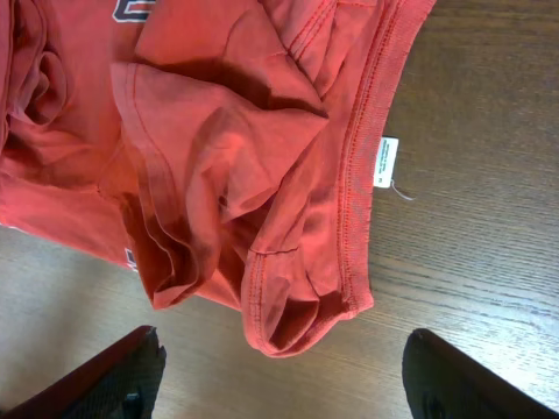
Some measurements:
Can you see whether the spot at (87, 339) or the spot at (261, 343) is farther from the camera?
Answer: spot at (87, 339)
The spot at (425, 177) is less than 4 inches from camera, true? Yes or no?
Answer: No.
Depth of the spot at (247, 189) from the viewer? I need it in inches.
Answer: 8.9
Quick one: depth of the spot at (445, 313)? I need it in inches.
Answer: 10.5
what is distance between the spot at (261, 343) and the spot at (87, 339)
I need it in inches.
Answer: 9.1
Could you tell me how far apart the spot at (301, 107) and the spot at (247, 189) really are? I need it in inches.
Answer: 2.2
Determine whether the spot at (301, 107) or the spot at (460, 341) is closer to the camera.
Answer: spot at (301, 107)
